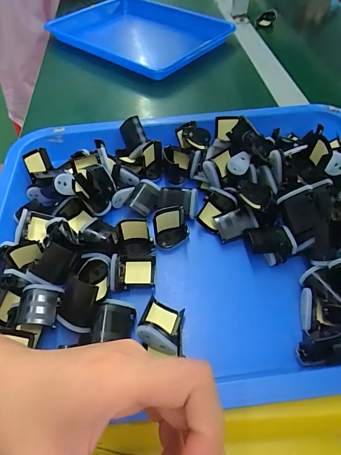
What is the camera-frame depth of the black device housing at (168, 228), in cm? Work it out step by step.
Edge pixels: (170, 207), (170, 249)
Physical size across the view ≈ 4.2 cm
Apparent size = 249 − 207 = 42 px
Focal length ≈ 320 px
Distance = focal length × physical size / apparent size = 320 × 4.2 / 42 = 32.0 cm
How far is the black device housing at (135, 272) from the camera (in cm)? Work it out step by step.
Edge pixels: (109, 272), (155, 272)
Physical size across the view ≈ 4.4 cm
Apparent size = 155 − 109 = 46 px
Distance = focal length × physical size / apparent size = 320 × 4.4 / 46 = 30.6 cm
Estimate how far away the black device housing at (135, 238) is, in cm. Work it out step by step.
Edge pixels: (116, 244), (154, 244)
Physical size across the view ≈ 3.6 cm
Apparent size = 154 − 116 = 38 px
Distance = focal length × physical size / apparent size = 320 × 3.6 / 38 = 30.3 cm
